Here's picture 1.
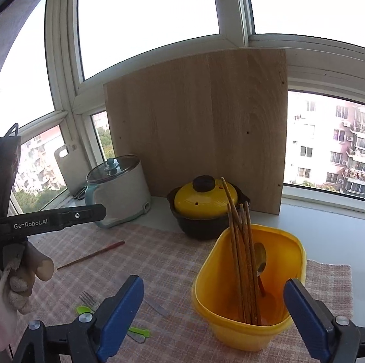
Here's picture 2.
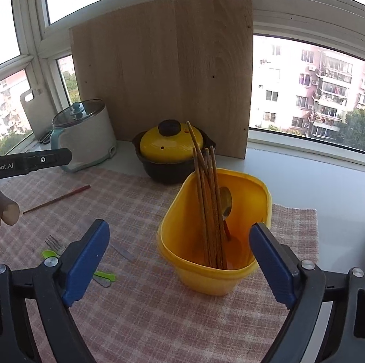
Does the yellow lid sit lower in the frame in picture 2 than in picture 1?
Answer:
No
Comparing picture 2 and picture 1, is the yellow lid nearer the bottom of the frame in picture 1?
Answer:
Yes
